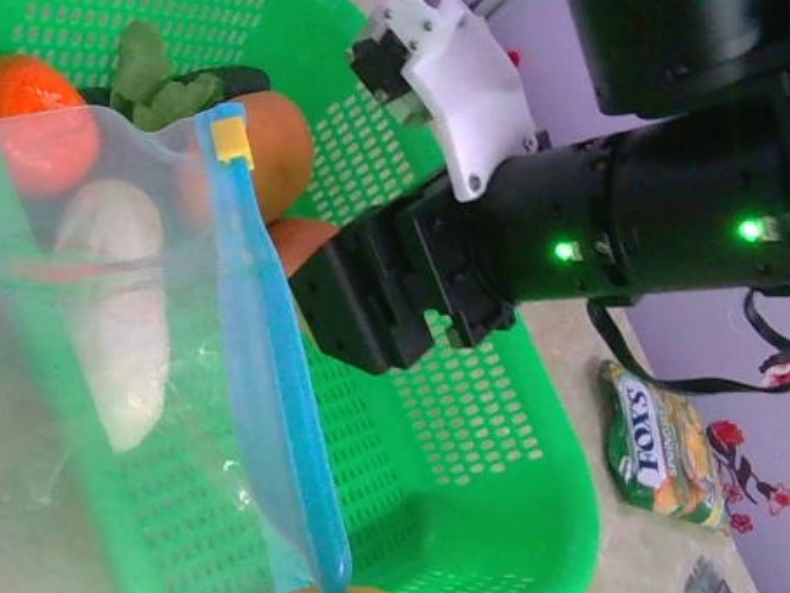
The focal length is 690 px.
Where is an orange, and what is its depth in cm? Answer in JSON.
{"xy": [30, 107], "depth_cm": 29.5}
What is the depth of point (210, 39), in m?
0.383
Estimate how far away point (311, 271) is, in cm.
27.6
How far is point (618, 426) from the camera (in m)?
0.586
